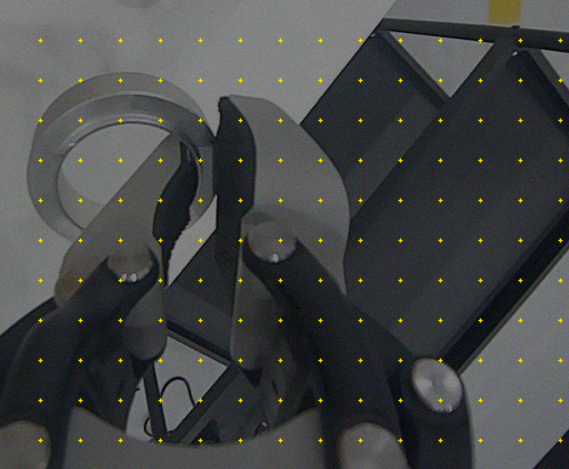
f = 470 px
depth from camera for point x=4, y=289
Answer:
The depth of point x=4, y=289 is 314 mm.
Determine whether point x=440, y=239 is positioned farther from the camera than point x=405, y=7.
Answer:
no
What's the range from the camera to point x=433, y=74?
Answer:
Measured from the camera, point x=433, y=74 is 1074 mm away.
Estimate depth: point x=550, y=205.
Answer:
Seen from the camera, point x=550, y=205 lies at a depth of 819 mm.
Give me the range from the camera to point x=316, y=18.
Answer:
Point x=316, y=18 appears at a camera distance of 299 mm.
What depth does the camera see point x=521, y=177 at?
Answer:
Point x=521, y=177 has a depth from the camera of 763 mm.
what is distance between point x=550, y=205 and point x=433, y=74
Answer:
The distance of point x=550, y=205 from point x=433, y=74 is about 416 mm.
